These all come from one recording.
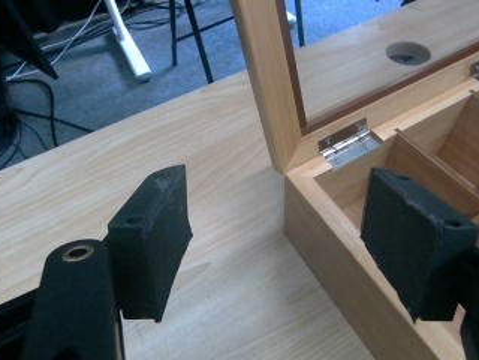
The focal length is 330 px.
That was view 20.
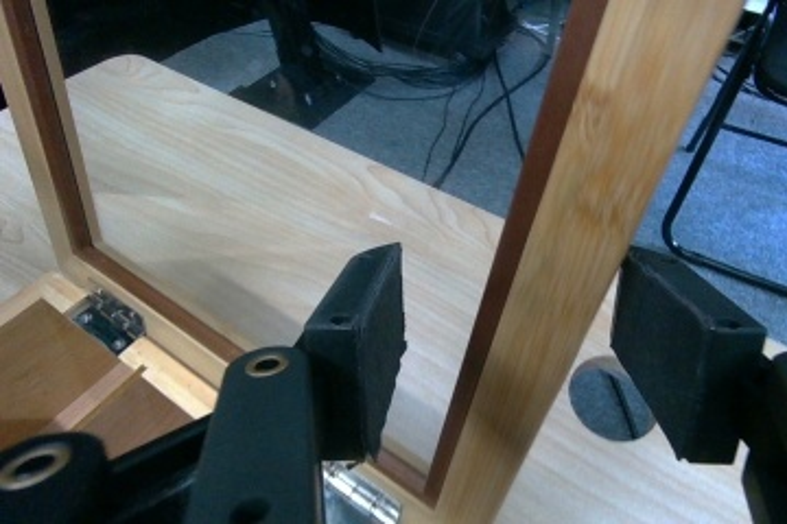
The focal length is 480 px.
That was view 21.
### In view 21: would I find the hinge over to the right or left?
left

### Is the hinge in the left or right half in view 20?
right

